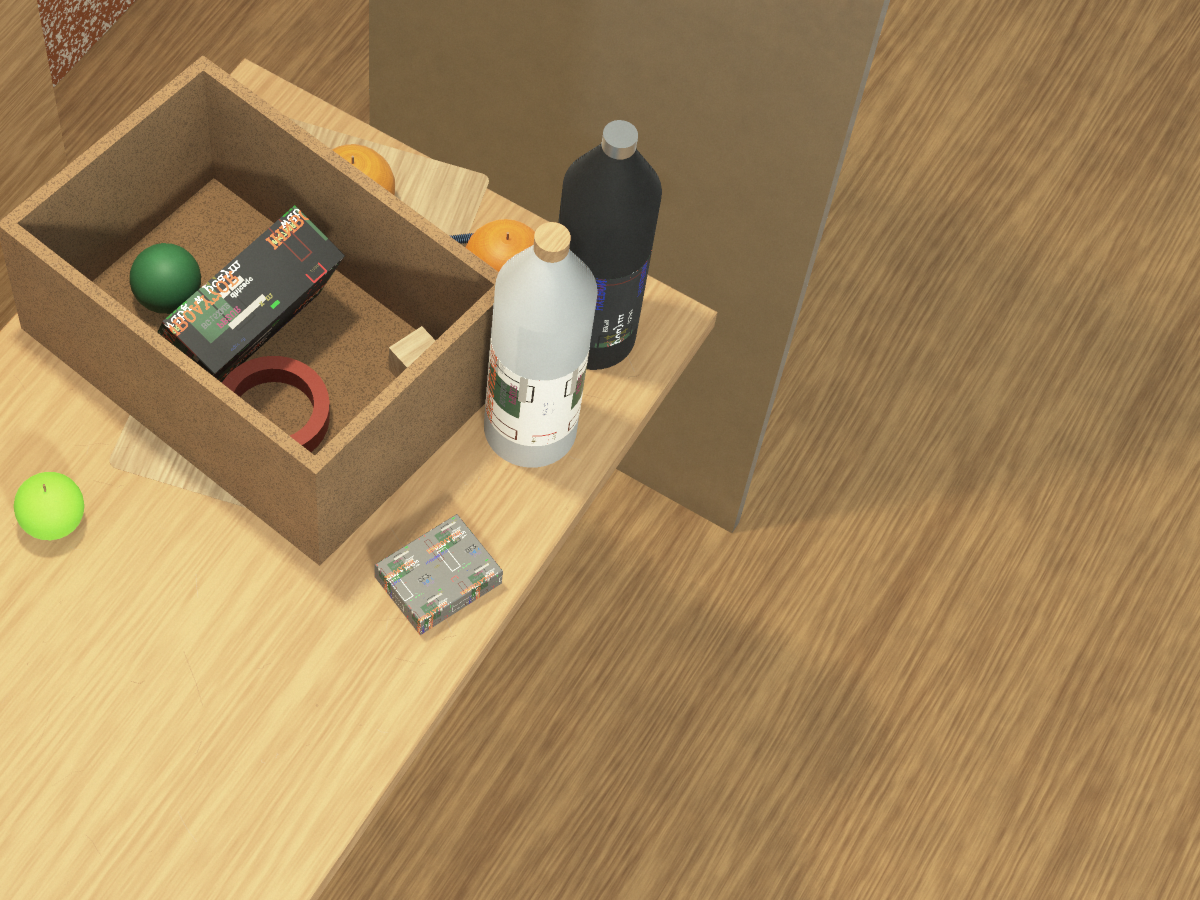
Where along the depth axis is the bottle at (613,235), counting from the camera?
2.04 m.

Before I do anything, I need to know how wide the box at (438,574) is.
0.10 m.

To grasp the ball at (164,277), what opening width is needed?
0.06 m.

